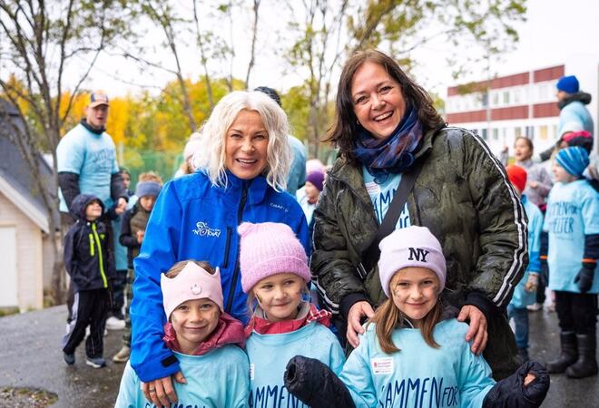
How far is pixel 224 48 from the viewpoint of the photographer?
523 inches

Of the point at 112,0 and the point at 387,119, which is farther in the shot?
the point at 112,0

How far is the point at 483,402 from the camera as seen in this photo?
251 centimetres

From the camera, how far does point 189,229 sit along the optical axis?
9.61 ft

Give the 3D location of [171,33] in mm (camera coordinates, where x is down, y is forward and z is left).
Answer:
(-3405, 12945, 2556)

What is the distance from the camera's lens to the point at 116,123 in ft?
143

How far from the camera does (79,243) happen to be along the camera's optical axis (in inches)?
249

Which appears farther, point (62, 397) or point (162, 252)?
point (62, 397)

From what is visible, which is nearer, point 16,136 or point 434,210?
point 434,210

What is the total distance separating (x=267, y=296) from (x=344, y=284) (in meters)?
0.34

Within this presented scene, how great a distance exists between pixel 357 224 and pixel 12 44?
12.5m

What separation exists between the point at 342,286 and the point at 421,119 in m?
0.81

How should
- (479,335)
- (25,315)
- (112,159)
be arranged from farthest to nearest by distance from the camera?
(25,315) → (112,159) → (479,335)

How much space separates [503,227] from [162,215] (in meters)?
1.47

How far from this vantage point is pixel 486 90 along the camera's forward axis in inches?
625

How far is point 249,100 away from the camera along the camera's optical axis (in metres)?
3.00

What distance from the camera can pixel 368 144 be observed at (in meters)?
2.90

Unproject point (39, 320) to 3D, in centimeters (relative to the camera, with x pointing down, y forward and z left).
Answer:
(162, 905, 362)

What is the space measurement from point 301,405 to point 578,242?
3949 mm

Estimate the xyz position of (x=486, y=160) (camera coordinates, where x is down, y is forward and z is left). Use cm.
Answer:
(-18, 272, -78)

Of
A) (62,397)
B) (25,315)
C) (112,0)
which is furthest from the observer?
(112,0)

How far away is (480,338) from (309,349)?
28.1 inches

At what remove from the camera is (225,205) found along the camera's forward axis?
300 cm
